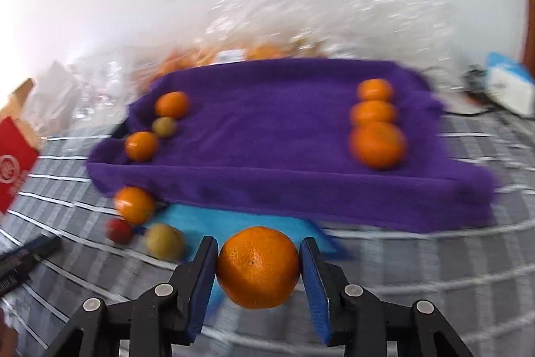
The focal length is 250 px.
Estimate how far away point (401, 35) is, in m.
0.285
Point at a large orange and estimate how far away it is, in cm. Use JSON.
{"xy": [257, 267], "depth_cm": 9.5}
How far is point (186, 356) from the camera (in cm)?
11.6
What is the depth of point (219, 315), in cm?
13.3
